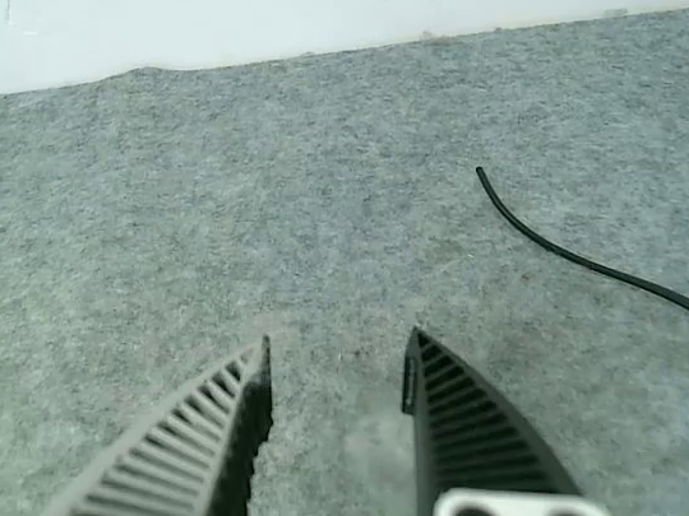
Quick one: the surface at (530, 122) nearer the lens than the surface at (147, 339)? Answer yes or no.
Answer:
no
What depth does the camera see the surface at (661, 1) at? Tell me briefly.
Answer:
The estimated depth of the surface at (661, 1) from the camera is 377 mm.
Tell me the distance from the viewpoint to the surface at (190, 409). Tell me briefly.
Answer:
The surface at (190, 409) lies at roughly 98 mm from the camera.
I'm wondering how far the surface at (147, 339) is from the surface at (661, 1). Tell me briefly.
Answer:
From the surface at (661, 1) to the surface at (147, 339) it is 376 mm.
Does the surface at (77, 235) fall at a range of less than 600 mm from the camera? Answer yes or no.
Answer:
yes
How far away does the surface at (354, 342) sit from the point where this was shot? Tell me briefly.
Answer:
The surface at (354, 342) appears at a camera distance of 235 mm.
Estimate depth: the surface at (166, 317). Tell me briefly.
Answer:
Measured from the camera, the surface at (166, 317) is 247 mm away.
